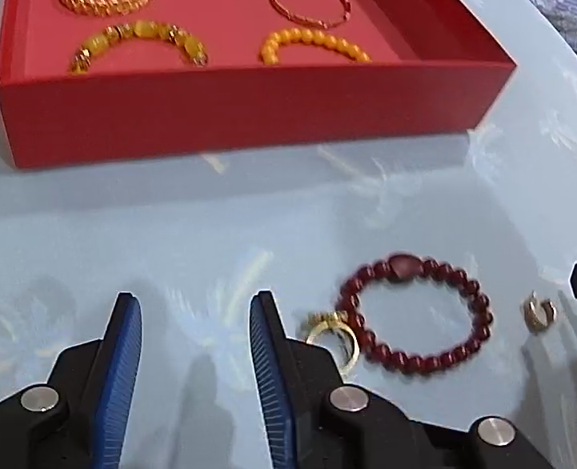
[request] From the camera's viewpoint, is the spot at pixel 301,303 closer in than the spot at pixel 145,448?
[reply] No
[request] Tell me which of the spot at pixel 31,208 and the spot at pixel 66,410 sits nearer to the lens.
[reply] spot at pixel 66,410
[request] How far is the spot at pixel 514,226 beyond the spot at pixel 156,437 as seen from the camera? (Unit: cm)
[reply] 9.4
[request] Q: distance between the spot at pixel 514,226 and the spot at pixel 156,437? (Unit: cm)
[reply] 19.8
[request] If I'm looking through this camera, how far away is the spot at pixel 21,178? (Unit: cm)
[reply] 17.7
